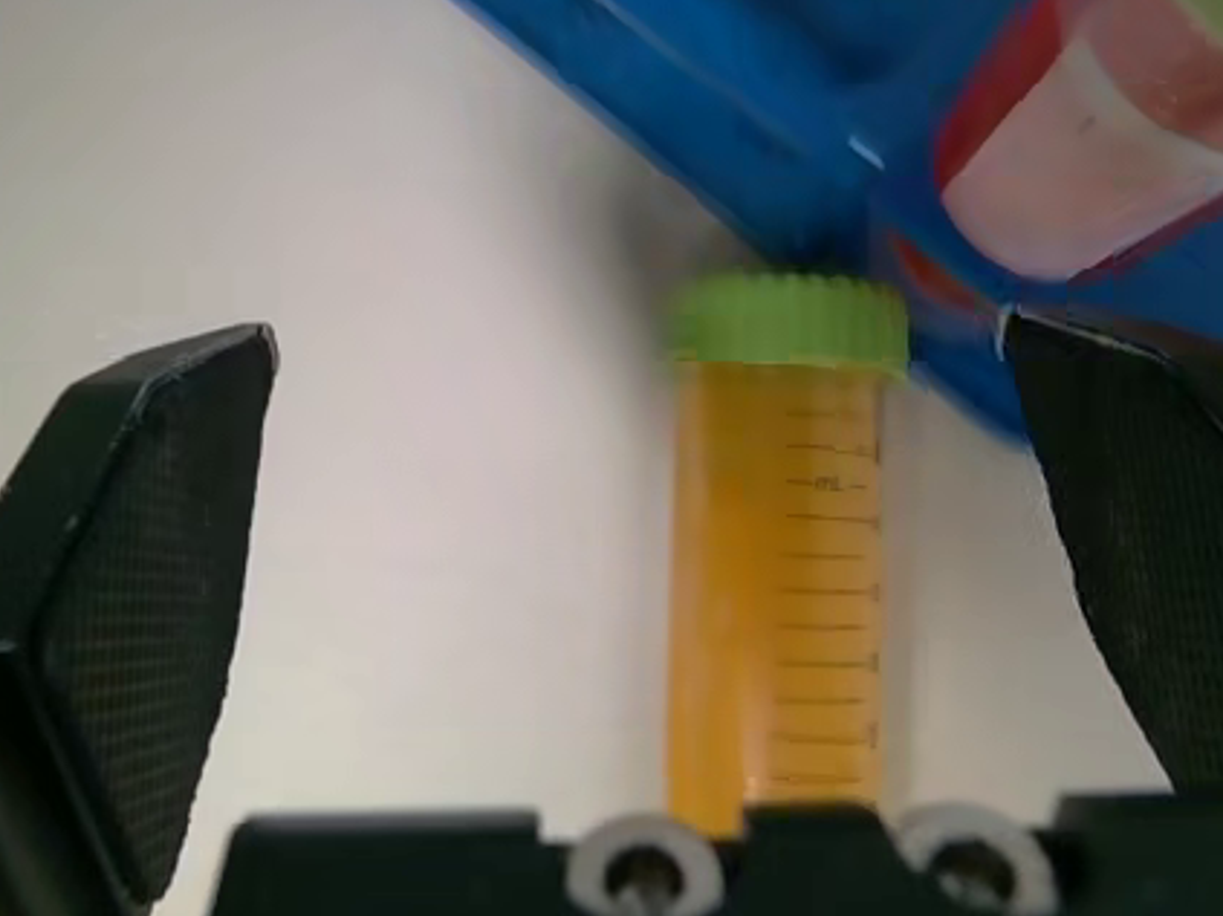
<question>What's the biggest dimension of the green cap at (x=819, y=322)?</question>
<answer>0.032 metres.</answer>
